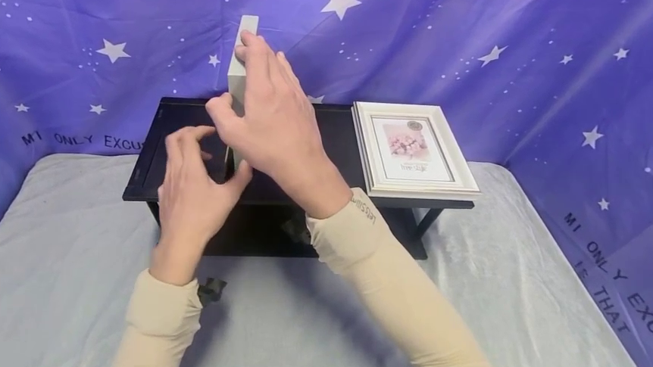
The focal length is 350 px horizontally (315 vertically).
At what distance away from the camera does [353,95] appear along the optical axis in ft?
2.064

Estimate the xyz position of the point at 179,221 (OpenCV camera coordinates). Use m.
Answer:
(-0.163, 0.047, 0.381)

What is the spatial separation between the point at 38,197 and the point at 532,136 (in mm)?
975

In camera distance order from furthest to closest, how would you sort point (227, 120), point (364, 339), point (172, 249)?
point (364, 339) > point (172, 249) > point (227, 120)

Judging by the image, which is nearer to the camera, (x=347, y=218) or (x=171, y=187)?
(x=347, y=218)

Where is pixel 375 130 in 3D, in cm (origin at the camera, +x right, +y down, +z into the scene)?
(7.6, -9.4, 56.5)

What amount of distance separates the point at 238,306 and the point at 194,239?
0.216 meters

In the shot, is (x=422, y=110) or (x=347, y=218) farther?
(x=422, y=110)

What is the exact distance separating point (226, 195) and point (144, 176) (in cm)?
14.9

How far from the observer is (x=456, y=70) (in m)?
0.584

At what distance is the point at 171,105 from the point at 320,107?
258 mm

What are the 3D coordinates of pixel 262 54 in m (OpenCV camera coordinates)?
(-0.060, -0.135, 0.319)

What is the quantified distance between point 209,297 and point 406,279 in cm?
22.3

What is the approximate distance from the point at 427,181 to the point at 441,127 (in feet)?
0.428

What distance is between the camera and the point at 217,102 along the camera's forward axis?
0.326 meters

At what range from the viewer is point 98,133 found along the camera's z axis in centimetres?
63.8

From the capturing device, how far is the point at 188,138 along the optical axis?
0.390 metres

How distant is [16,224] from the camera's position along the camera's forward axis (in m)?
0.565

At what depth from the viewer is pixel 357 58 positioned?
544 millimetres

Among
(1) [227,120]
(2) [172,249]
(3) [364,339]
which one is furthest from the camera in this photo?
(3) [364,339]

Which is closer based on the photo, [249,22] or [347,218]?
[347,218]

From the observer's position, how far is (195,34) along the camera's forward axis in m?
0.501

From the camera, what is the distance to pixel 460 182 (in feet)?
1.689
